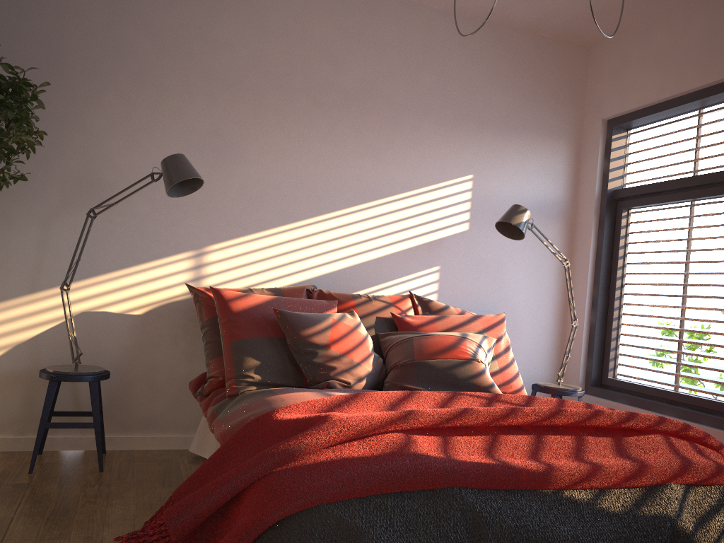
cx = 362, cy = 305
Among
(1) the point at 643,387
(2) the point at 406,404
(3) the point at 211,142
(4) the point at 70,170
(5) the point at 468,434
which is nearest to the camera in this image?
(5) the point at 468,434

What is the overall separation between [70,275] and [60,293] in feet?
0.80

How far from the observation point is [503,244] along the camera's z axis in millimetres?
4386

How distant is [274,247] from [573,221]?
2.22m

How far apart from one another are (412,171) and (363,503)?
2835 millimetres

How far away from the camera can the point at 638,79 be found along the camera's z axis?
409cm

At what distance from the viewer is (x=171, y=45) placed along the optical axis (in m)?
3.58

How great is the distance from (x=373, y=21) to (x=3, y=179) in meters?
2.39

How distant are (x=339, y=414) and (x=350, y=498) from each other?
1.22 ft

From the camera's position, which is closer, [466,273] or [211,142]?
[211,142]

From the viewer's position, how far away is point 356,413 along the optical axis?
2222mm

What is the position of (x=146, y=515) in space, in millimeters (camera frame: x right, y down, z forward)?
(-908, 879, 2630)

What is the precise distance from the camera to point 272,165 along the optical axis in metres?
3.81

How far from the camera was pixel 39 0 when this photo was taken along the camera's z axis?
3.34 metres

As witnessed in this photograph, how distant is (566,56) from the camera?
4496 millimetres

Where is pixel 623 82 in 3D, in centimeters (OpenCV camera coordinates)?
(176, -150, 421)

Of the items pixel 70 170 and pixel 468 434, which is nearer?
pixel 468 434

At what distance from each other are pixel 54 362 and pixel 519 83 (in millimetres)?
3482

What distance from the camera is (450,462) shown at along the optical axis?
185 centimetres

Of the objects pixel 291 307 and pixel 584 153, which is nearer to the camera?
pixel 291 307

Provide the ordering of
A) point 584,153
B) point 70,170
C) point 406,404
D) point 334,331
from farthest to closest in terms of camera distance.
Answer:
1. point 584,153
2. point 70,170
3. point 334,331
4. point 406,404

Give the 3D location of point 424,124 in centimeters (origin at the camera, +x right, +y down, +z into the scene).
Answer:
(41, -120, 414)

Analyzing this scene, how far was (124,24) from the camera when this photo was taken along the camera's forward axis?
349 centimetres
